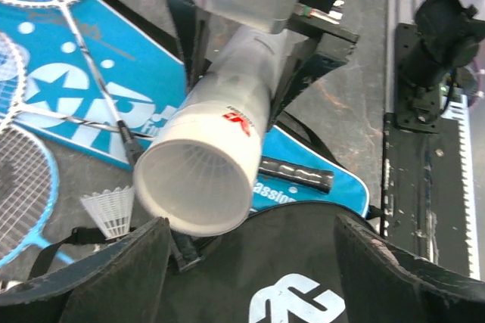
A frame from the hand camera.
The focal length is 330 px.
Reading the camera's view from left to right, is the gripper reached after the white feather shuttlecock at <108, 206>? yes
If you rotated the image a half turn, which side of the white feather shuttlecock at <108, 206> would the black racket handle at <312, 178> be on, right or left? left
